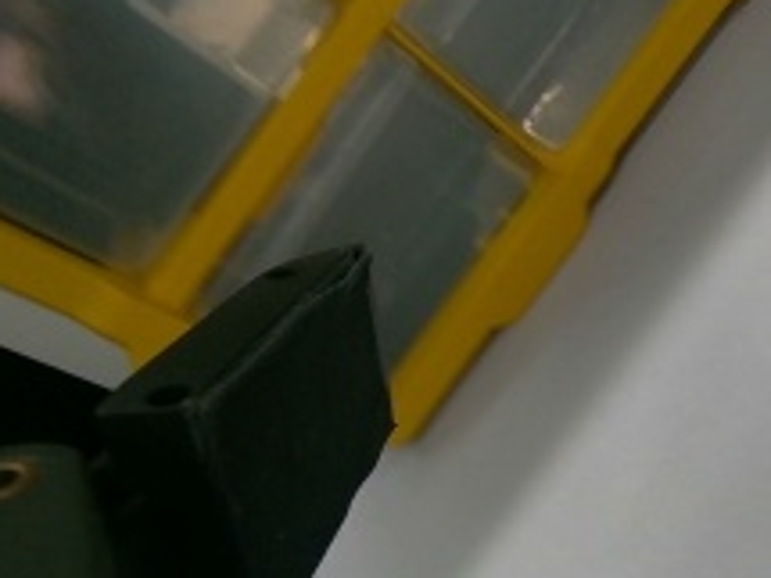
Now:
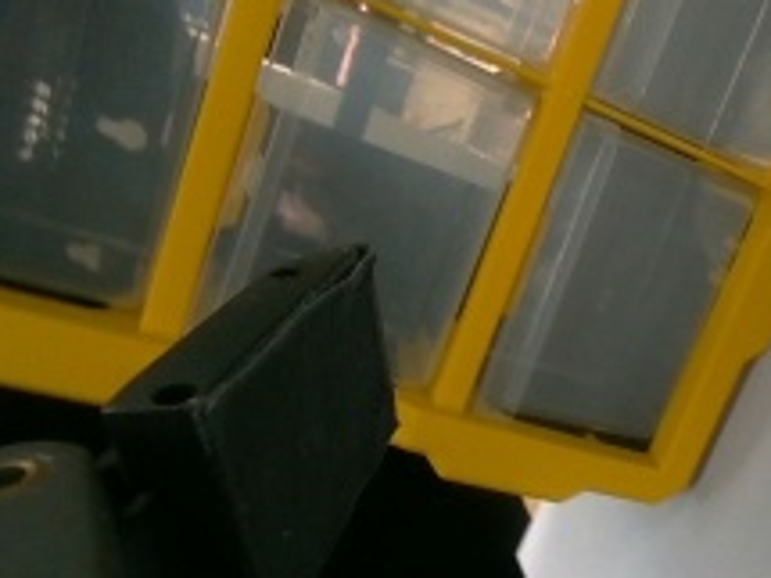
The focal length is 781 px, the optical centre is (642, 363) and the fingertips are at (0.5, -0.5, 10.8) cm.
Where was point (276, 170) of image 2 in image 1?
out of view
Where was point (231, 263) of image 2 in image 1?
out of view
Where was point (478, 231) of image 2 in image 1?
[237, 129]
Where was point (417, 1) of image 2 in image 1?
out of view
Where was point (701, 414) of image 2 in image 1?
[439, 368]
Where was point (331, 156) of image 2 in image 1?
out of view
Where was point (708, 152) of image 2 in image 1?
[500, 118]
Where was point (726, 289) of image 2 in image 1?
[487, 254]
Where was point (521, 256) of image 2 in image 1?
[283, 165]
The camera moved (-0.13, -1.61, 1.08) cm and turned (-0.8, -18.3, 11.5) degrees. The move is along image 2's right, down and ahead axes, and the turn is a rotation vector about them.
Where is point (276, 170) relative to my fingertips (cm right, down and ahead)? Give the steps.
In image 1: out of view, so can't triangulate
Estimated depth ≈ 24.1 cm
Right of the camera = (x − centre x) × depth / focal length = (276 − 642) × 24.1 / 781 = -11.3 cm
Down from the camera = (y − centre y) × depth / focal length = (170 − 363) × 24.1 / 781 = -6.0 cm
Offset = (right, down, depth) − fingertips = (-11.3, -6.0, 24.1) − (0.5, -0.5, 10.8) = (-11.8, -5.5, 13.3) cm
Between the fingers? no
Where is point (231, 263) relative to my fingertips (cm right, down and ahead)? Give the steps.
In image 1: out of view, so can't triangulate
Estimated depth ≈ 24.6 cm
Right of the camera = (x − centre x) × depth / focal length = (231 − 642) × 24.6 / 781 = -12.9 cm
Down from the camera = (y − centre y) × depth / focal length = (263 − 363) × 24.6 / 781 = -3.1 cm
Offset = (right, down, depth) − fingertips = (-12.9, -3.1, 24.6) − (0.5, -0.5, 10.8) = (-13.4, -2.6, 13.8) cm
Between the fingers? no
